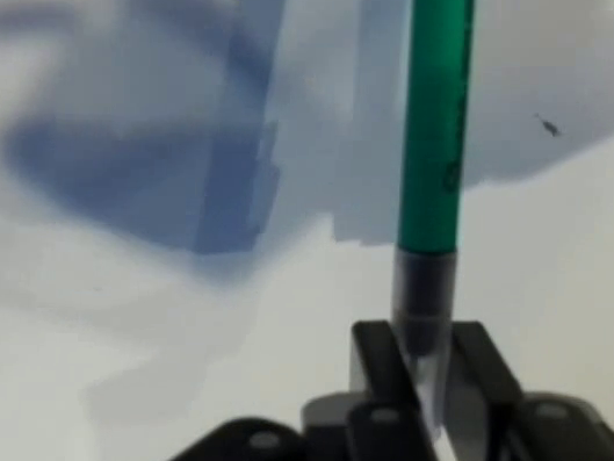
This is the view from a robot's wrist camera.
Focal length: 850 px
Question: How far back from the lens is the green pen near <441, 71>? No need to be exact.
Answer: Approximately 0.14 metres.

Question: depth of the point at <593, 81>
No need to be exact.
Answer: That's 0.22 metres.

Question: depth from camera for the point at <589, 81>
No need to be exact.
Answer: The depth is 0.22 metres.

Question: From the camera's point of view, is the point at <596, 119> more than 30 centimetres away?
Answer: no

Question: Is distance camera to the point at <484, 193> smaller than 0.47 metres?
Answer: yes

